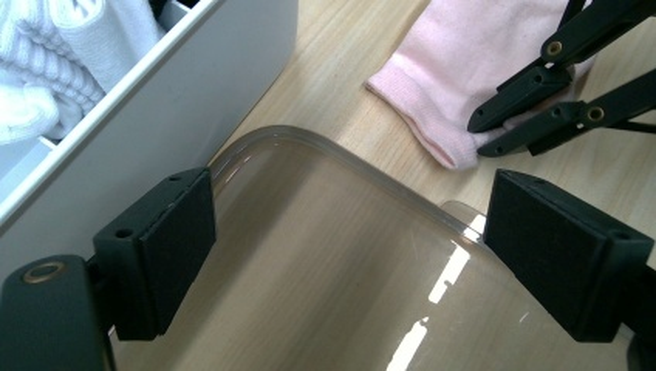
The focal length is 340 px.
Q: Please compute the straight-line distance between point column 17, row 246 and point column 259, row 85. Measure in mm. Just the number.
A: 107
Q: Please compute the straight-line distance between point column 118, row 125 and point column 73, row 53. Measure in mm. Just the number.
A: 31
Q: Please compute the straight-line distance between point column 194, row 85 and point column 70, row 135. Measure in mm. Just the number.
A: 40
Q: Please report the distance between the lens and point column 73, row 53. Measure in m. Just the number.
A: 0.098
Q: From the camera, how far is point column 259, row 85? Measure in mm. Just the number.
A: 157
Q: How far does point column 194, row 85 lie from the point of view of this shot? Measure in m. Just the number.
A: 0.109
